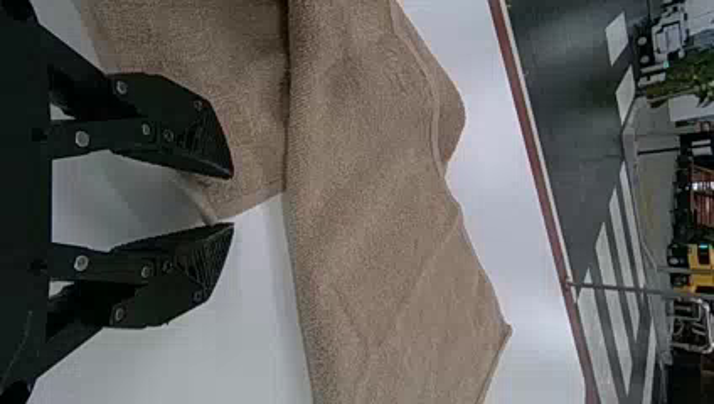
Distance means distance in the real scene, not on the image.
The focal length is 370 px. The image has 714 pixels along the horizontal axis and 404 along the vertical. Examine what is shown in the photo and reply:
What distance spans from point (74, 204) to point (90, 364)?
72 mm

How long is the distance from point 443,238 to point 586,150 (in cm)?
449.3

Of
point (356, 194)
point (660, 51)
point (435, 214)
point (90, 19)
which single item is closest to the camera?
point (90, 19)

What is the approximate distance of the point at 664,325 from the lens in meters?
6.688

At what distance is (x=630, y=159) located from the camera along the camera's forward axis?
5.780 meters

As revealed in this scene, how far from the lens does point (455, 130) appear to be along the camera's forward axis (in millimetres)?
351

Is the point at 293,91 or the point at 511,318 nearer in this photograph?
the point at 293,91

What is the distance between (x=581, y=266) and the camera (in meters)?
3.563

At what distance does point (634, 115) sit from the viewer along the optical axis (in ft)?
20.281

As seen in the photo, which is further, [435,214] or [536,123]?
[536,123]

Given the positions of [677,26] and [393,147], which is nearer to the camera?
[393,147]

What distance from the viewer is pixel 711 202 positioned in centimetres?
828.4

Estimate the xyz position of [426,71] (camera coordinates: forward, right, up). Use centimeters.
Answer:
(30.7, 5.9, 10.9)

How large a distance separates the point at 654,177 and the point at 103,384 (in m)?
9.031

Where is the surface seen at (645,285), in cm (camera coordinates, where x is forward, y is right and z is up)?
(600.4, 480.2, -141.3)

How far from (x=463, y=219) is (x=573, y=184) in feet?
12.315

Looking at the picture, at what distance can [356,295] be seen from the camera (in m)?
0.265

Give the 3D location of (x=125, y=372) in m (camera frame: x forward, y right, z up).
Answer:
(0.171, -0.110, -0.082)

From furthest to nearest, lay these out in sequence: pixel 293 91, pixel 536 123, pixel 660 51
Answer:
1. pixel 660 51
2. pixel 536 123
3. pixel 293 91

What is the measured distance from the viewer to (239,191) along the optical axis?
0.217 m

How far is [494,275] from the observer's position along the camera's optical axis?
0.444 meters

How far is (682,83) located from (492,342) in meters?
9.070

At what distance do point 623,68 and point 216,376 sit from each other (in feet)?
26.246
